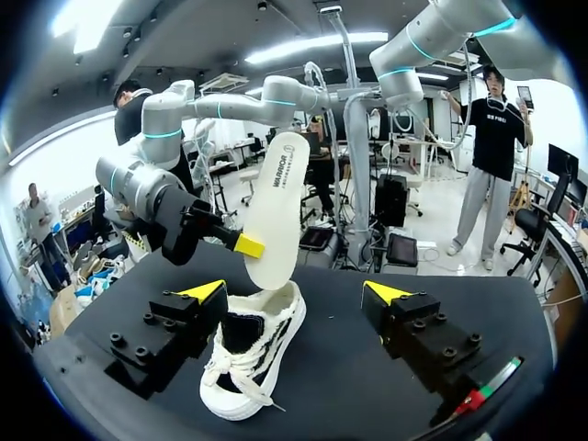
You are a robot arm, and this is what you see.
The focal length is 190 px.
(1) The insole @ (272, 220) width (cm)? Return JSON.
Solution: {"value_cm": 7}
(2) Tell me how far it is between the insole @ (272, 220) and the shoe @ (248, 342). Answer in cm. Return JSON.
Solution: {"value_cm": 17}
